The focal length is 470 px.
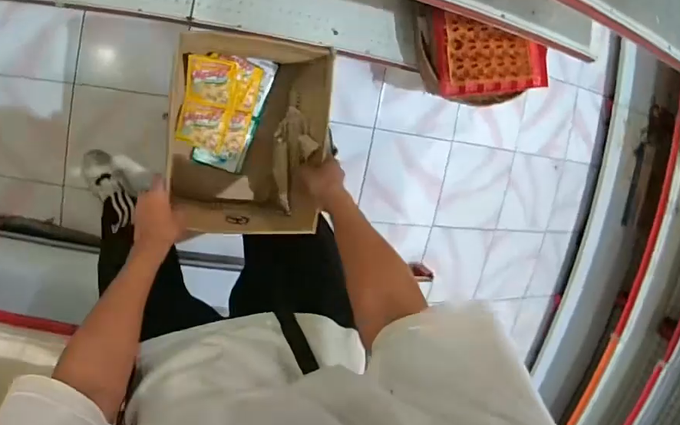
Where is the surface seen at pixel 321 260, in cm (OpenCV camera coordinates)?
(-3.2, 8.3, 82.5)

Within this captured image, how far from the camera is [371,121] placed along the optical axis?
142.4 centimetres

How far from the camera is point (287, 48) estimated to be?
0.761 metres

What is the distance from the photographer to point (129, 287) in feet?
1.595

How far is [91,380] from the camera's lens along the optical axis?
375mm

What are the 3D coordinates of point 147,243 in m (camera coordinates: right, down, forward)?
(-0.250, 0.046, 0.585)

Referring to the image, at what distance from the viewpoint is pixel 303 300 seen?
0.719m

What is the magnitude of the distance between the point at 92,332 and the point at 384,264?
308 millimetres

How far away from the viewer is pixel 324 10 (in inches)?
42.95

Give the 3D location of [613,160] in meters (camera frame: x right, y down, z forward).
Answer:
(1.226, -0.171, 1.833)

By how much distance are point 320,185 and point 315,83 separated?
183 mm

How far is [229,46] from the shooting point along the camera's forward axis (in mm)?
774

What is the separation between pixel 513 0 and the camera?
833 mm

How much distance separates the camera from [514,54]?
3.861 ft
